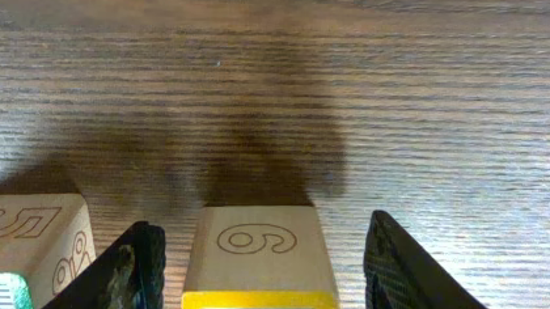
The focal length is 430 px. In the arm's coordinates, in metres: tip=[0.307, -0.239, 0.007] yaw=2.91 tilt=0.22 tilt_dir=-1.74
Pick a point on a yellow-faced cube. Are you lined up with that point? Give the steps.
Yellow-faced cube: pixel (258, 282)
Going straight down, the gripper lands at: (245, 244)
Gap right in the image: about 0.002 m
Gap up in the image: about 0.003 m
Image right, in the arm's axes = (cos(yaw), sin(yaw)) = (cos(2.91), sin(2.91)) = (-0.973, 0.230)
Image up, in the arm's axes = (-sin(yaw), cos(yaw)) = (-0.230, -0.973)
Move = gap right * image right + gap up * image up = 0.002 * (-0.973, 0.230) + 0.003 * (-0.230, -0.973) = (-0.003, -0.002) m
Target = tip + move = (0.307, -0.239) + (-0.003, -0.002) = (0.304, -0.241) m
Length of the move = sqrt((-0.003)^2 + (-0.002)^2) = 0.004 m
Lined up (within 0.02 m)? 0.004 < 0.02, so yes
